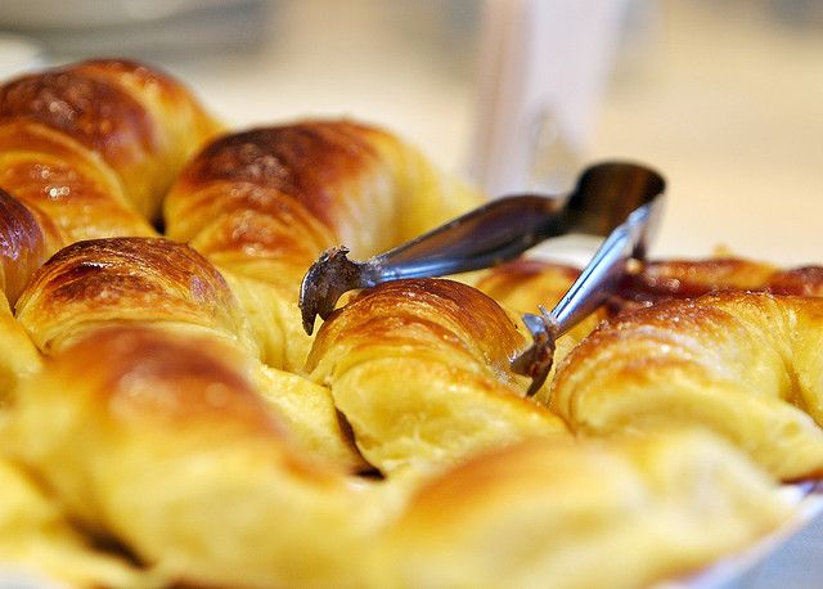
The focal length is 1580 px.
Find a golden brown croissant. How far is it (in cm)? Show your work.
Position in the image: (174, 308)
Endpoints: (50, 259), (361, 462)
Span in the image = √((361 - 50)² + (462 - 259)²) = 371 px
True span ≈ 11.4 cm
Depth = focal length × true span / span in the image = 1580 × 11.4 / 371 = 48.5 cm
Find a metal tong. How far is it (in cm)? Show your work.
Position in the image: (511, 237)
Endpoints: (300, 299), (657, 216)
Span in the image = √((657 - 300)² + (299 - 216)²) = 367 px
True span ≈ 13.7 cm
Depth = focal length × true span / span in the image = 1580 × 13.7 / 367 = 59.0 cm
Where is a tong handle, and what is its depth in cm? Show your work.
Position in the image: (472, 241)
Endpoints: (364, 277), (560, 210)
Span in the image = √((560 - 364)² + (277 - 210)²) = 207 px
True span ≈ 7.7 cm
Depth = focal length × true span / span in the image = 1580 × 7.7 / 207 = 58.8 cm
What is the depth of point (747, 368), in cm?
48.5
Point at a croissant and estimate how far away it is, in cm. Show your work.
Position in the image: (301, 211)
Endpoints: (170, 237), (461, 183)
Span in the image = √((461 - 170)² + (237 - 183)²) = 296 px
True span ≈ 11.4 cm
Depth = focal length × true span / span in the image = 1580 × 11.4 / 296 = 60.9 cm
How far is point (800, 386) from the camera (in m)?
0.492
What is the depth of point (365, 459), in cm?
47.9
